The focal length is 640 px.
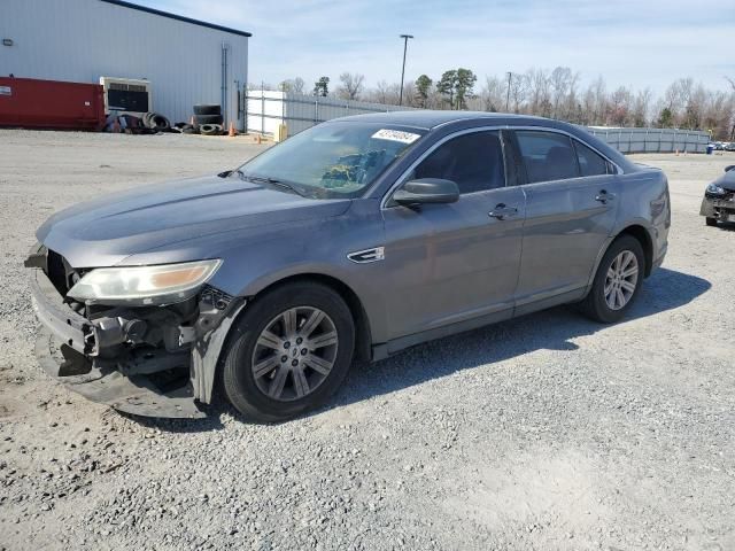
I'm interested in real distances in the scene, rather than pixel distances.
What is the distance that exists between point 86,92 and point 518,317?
1156 inches

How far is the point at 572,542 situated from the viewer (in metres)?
2.79

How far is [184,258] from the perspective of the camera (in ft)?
10.6

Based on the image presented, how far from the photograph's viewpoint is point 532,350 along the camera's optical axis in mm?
4891

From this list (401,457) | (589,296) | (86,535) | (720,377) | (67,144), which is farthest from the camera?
(67,144)

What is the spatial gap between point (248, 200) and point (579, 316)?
3374mm

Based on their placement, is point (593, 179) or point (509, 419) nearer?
point (509, 419)

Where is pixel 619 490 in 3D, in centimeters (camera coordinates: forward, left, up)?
(318, -126, -107)

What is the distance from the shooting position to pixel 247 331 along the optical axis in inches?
133

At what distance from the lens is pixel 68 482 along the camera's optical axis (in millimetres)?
2988

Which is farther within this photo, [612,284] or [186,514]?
[612,284]

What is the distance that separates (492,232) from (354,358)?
4.27 feet

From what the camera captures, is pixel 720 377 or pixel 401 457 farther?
pixel 720 377

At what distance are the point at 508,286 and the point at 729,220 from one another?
8.10m

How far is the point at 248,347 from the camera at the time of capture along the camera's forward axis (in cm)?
340

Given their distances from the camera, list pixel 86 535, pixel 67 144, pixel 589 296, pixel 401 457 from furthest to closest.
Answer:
pixel 67 144
pixel 589 296
pixel 401 457
pixel 86 535

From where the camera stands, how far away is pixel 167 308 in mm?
3287

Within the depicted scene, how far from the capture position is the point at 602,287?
5434 millimetres

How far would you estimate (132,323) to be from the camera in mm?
3154

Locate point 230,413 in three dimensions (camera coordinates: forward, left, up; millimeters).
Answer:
(3703, 797, -804)

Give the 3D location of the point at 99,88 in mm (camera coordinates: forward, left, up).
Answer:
(29797, 12534, 8723)

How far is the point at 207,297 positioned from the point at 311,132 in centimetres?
222

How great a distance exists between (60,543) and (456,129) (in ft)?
11.0
